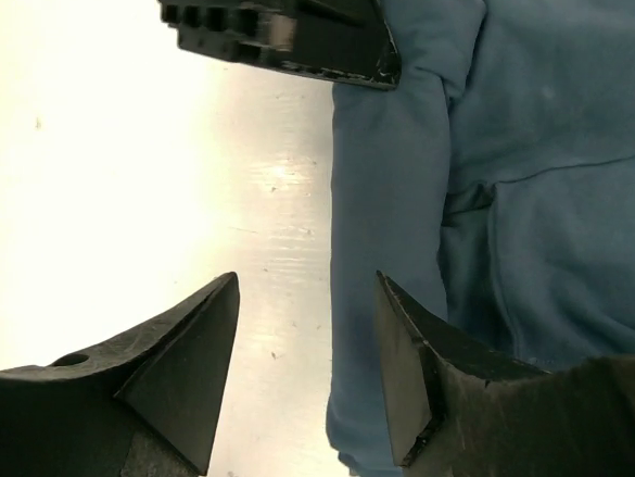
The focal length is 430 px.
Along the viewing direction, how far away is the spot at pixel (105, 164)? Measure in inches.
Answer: ~11.5 inches
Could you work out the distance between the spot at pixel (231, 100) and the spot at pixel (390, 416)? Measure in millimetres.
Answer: ~209 millimetres
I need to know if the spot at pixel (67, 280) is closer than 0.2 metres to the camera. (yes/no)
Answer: No
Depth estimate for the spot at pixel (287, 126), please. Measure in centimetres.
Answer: ~24.8 centimetres
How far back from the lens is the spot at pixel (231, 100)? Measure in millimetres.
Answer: ~260 millimetres
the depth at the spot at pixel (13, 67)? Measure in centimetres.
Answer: ~31.9 centimetres
